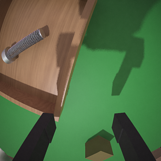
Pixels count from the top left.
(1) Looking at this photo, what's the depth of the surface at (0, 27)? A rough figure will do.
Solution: 10 centimetres
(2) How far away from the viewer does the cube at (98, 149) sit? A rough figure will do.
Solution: 12 centimetres
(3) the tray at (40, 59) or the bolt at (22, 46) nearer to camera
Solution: the bolt
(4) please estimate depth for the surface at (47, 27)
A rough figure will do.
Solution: 10 centimetres
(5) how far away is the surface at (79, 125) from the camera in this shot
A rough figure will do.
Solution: 14 centimetres
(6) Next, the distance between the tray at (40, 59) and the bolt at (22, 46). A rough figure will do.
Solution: 3 centimetres
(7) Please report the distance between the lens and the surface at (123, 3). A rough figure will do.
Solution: 9 centimetres
